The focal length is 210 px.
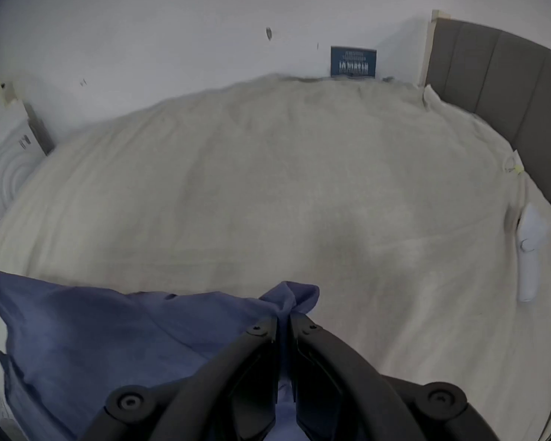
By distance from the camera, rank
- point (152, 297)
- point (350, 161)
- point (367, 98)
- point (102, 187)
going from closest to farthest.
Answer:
point (152, 297)
point (350, 161)
point (102, 187)
point (367, 98)

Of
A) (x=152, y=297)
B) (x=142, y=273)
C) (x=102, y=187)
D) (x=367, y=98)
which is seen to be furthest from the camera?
(x=367, y=98)

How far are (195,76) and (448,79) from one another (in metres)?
0.919

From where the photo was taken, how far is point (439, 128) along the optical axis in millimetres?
318

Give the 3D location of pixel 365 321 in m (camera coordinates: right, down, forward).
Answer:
(0.076, 0.087, 0.157)

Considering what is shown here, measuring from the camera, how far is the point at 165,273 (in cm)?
21.3

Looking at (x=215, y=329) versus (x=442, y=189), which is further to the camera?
(x=442, y=189)

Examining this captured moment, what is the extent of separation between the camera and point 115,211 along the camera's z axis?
0.953 ft

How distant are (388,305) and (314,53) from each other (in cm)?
84.0

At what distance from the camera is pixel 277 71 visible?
69.0 centimetres

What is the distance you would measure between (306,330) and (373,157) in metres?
0.275

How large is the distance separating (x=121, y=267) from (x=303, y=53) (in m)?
0.847

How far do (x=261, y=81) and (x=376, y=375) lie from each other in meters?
0.817

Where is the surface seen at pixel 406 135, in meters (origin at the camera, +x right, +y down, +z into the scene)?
(0.232, -0.154, 0.310)

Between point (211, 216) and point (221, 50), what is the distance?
2.491 ft

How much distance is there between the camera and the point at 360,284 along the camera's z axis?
0.177m

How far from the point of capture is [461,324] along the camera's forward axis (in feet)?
0.423

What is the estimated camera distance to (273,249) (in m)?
0.214

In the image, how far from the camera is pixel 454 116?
343 mm

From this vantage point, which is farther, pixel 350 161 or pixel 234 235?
pixel 350 161

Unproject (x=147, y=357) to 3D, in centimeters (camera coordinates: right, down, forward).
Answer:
(-12.5, 13.0, 15.1)

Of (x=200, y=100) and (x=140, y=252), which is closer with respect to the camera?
(x=140, y=252)

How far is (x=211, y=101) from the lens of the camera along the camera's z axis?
1.839 feet
